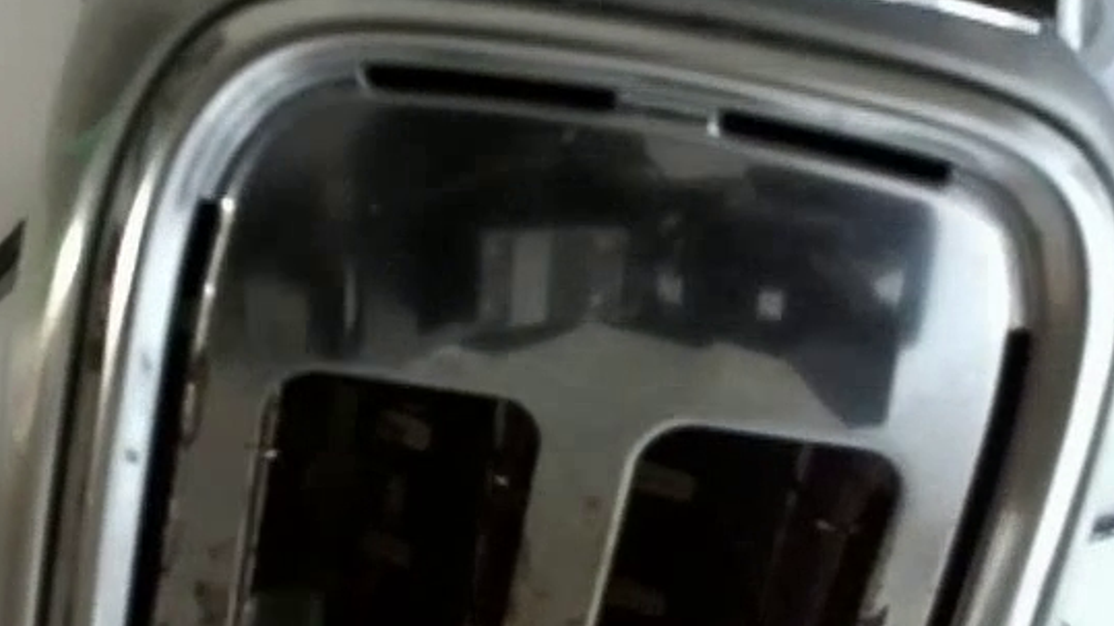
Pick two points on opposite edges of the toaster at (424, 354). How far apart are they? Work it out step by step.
Actual span ≈ 14.1 cm
Endpoints: (28, 268), (1084, 498)
Apparent span = √((1084 - 28)² + (498 - 268)²) = 1081 px
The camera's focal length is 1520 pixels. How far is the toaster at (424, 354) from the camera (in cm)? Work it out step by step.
Distance = focal length · actual span / apparent span = 1520 · 14.1 / 1081 = 19.8 cm
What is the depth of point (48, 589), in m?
0.200
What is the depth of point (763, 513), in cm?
21.8
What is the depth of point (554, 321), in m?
0.191
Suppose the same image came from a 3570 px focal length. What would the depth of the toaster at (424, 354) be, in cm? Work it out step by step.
Distance = focal length · actual span / apparent span = 3570 · 14.1 / 1081 = 46.6 cm
